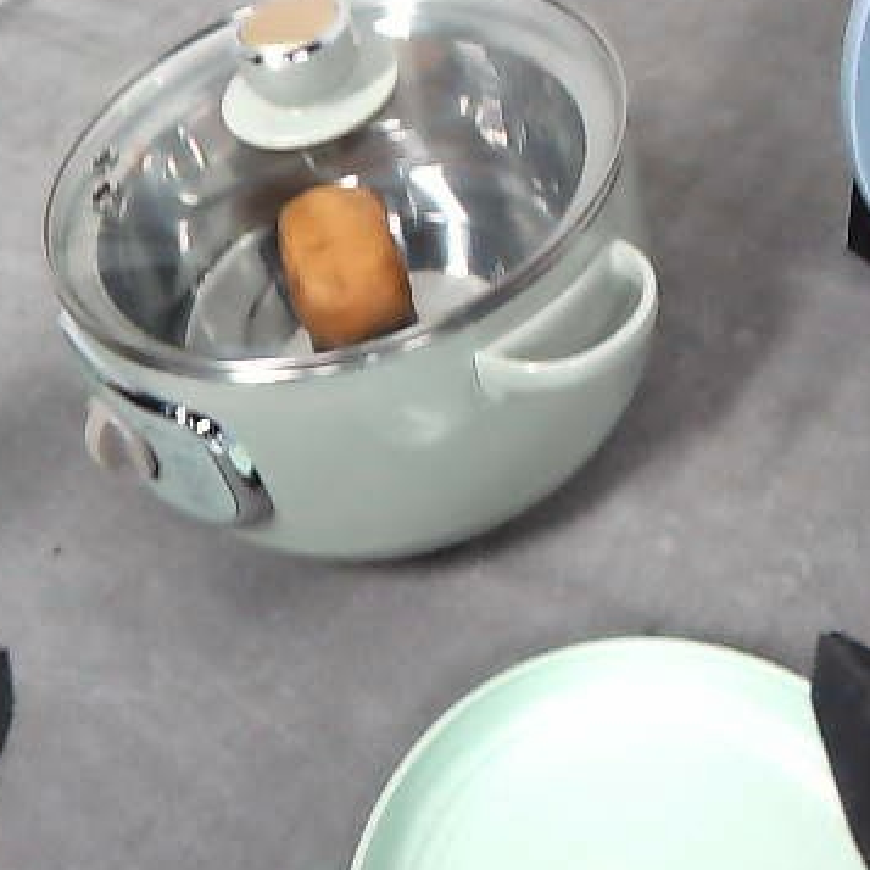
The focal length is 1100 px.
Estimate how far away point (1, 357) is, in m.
0.622
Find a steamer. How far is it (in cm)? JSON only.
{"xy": [371, 400], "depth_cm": 37.9}
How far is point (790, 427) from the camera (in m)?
0.476
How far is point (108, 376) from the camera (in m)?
0.418
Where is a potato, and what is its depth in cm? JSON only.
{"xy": [347, 264], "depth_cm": 46.0}
